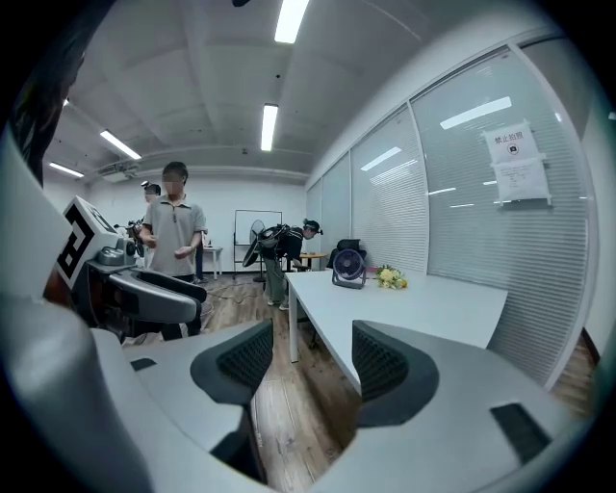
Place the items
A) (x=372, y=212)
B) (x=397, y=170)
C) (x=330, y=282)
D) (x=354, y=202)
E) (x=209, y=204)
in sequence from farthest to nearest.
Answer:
1. (x=209, y=204)
2. (x=354, y=202)
3. (x=372, y=212)
4. (x=397, y=170)
5. (x=330, y=282)

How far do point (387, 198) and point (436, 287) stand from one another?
3.391ft

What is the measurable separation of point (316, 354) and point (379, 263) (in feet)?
3.666

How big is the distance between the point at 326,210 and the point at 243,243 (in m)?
2.305

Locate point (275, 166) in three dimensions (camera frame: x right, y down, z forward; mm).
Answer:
(-980, -2367, 3690)

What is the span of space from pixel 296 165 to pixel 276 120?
1375 millimetres

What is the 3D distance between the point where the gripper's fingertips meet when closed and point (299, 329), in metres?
1.684

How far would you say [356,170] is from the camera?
1.843 m

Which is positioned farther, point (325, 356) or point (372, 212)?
point (372, 212)

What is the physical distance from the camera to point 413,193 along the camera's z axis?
42.12 inches

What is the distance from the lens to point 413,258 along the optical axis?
43.36 inches

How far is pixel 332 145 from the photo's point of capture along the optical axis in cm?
244.8

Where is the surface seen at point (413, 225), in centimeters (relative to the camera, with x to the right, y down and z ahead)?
(88.3, -21.3, 109.6)

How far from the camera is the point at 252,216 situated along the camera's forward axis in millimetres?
3661

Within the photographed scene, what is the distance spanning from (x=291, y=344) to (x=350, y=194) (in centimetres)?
195.7

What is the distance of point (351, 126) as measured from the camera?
5.994 ft

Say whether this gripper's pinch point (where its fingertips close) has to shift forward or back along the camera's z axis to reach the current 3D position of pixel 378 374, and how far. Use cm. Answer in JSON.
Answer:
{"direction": "back", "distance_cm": 4.2}

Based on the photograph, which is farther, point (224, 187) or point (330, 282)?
point (224, 187)

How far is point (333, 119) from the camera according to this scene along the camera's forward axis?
2.372 meters

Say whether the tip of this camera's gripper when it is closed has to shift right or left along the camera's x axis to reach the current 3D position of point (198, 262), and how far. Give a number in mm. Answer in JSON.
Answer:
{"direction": "left", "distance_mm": 2509}

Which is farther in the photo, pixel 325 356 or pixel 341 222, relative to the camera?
pixel 341 222

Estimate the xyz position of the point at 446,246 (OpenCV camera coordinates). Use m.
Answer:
(0.980, -0.033, 0.832)

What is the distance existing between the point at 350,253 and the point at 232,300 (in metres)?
2.240

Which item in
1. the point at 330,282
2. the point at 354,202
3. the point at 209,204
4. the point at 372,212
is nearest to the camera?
the point at 330,282

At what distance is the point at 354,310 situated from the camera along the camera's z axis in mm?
470

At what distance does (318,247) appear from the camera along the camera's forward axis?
323.6 cm

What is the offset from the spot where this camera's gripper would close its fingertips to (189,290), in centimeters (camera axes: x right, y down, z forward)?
(-17.3, 0.6, 6.9)
